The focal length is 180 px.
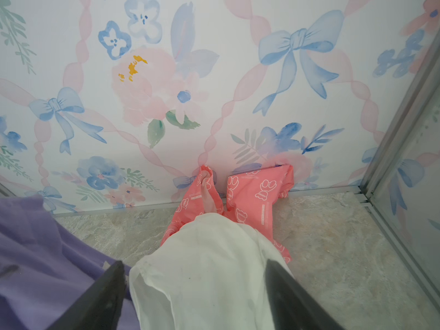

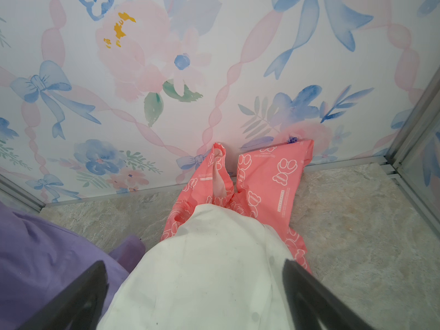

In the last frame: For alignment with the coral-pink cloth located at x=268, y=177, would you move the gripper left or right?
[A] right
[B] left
A

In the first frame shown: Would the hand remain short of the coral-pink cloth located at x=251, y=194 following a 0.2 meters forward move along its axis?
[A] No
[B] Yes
B

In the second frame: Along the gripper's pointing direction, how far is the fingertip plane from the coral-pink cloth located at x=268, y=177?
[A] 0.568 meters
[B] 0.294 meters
B

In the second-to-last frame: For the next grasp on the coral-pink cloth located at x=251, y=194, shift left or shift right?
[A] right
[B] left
A

